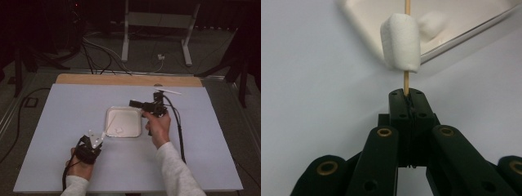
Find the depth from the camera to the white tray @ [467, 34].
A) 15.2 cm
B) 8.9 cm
A

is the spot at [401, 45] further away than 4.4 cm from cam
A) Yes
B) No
A

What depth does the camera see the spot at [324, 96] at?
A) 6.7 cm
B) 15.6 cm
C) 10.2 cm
B

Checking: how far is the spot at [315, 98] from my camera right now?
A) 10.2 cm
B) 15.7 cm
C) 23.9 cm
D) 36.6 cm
B

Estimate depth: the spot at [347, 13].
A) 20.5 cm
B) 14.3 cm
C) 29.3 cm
A

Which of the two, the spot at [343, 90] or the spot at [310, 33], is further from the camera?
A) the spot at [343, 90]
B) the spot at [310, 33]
B

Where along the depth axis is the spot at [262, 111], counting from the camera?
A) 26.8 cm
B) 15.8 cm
B

